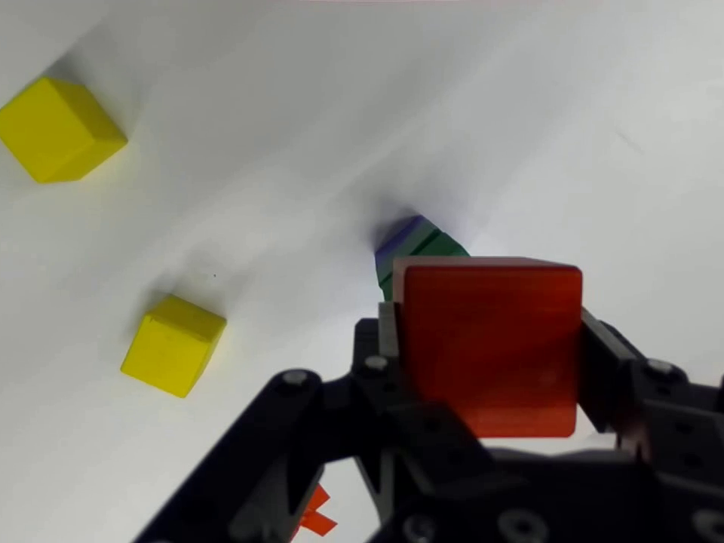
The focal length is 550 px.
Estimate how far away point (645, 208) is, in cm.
42.1
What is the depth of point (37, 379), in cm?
42.5
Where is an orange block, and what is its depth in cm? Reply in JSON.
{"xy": [493, 348], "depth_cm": 15.3}
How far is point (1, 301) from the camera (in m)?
0.412
